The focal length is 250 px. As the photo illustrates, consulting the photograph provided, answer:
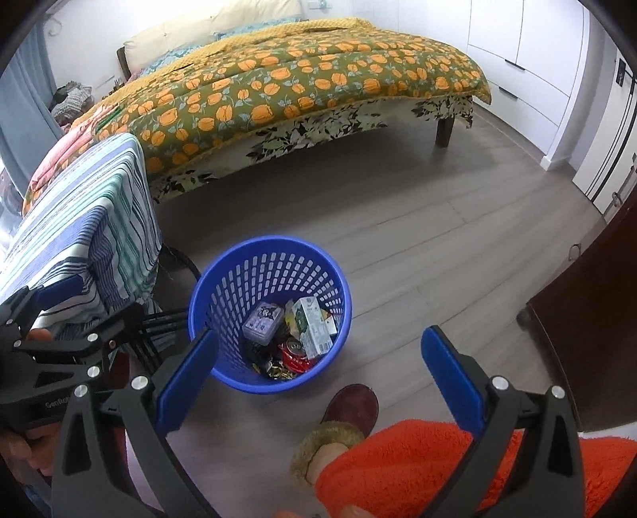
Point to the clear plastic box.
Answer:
(263,322)

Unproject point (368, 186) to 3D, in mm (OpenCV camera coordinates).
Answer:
(176, -273, 821)

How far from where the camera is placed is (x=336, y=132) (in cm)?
70.5

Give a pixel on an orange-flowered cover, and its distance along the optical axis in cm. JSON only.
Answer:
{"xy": [319, 76], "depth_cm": 48.5}

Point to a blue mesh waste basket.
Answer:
[223,287]

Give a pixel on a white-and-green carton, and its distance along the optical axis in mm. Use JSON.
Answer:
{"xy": [313, 327], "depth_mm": 460}

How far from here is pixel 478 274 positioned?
61.5 centimetres

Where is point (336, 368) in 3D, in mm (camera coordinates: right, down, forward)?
(42, 244, 533)

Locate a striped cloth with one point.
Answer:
(80, 223)

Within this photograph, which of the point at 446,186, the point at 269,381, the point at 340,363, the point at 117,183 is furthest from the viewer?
the point at 446,186

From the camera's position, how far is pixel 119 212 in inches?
10.28

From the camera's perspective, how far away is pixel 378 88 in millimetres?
517

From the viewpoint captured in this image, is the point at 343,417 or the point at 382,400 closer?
the point at 343,417

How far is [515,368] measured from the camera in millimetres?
459

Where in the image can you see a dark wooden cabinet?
(589, 303)

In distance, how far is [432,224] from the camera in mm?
718

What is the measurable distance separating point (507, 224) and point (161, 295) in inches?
48.08

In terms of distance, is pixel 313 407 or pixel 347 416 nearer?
pixel 347 416

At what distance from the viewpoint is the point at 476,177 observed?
2.739 feet

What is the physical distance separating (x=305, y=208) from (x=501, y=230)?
70.3cm

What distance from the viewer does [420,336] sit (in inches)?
21.67

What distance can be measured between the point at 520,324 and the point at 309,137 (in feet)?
2.807

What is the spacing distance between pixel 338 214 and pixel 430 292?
0.365m
